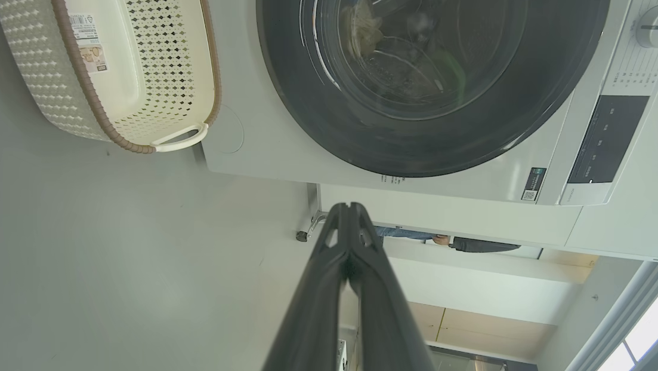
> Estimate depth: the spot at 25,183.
0.38 meters
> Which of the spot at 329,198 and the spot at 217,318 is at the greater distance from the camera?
The spot at 329,198
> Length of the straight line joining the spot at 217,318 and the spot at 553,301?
4.51 meters
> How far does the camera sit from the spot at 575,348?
3.66 meters
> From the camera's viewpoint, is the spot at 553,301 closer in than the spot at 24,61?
No
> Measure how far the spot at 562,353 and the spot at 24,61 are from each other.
5.67 meters
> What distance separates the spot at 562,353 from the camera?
3.90 meters
